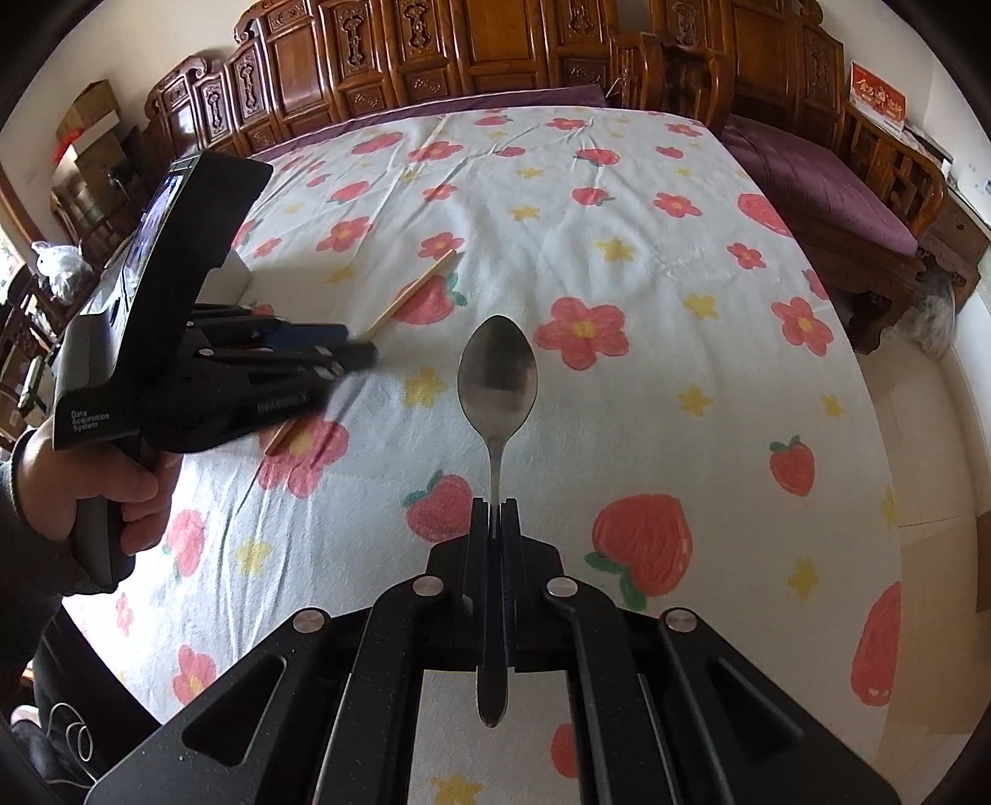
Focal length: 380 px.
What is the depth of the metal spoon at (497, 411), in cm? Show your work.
True size ≈ 2.4 cm
Opposite edges: (462, 411), (531, 411)
Apparent size = 531 − 462 = 69 px
Distance from the camera = focal length × true size ÷ apparent size = 380 × 2.4 ÷ 69 = 13.2 cm
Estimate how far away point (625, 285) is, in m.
0.23
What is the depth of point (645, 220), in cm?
26.7
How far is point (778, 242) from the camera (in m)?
0.24
